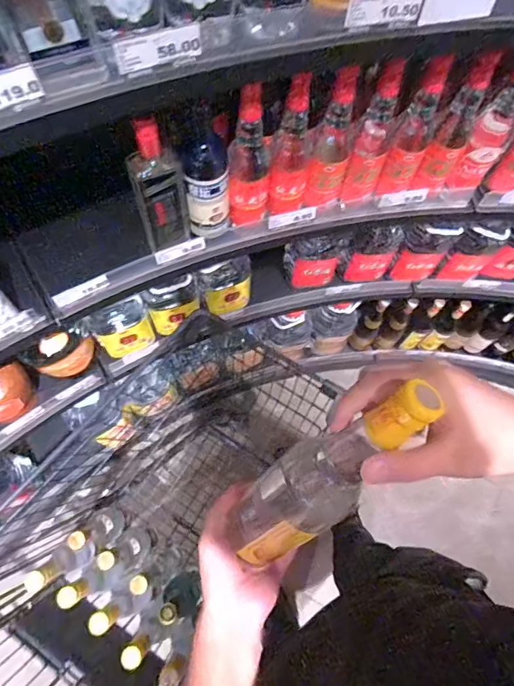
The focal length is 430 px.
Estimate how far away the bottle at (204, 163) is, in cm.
67.1
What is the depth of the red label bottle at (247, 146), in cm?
67.0
